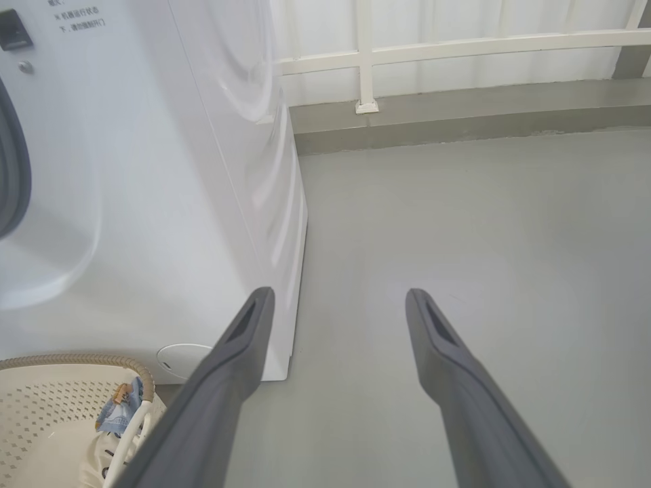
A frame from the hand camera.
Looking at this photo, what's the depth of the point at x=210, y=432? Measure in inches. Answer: The depth of the point at x=210, y=432 is 2.5 inches.
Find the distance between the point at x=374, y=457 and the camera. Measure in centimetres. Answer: The depth of the point at x=374, y=457 is 39.7 centimetres.
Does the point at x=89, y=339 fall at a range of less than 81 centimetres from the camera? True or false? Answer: True
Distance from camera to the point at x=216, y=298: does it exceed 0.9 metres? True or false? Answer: False
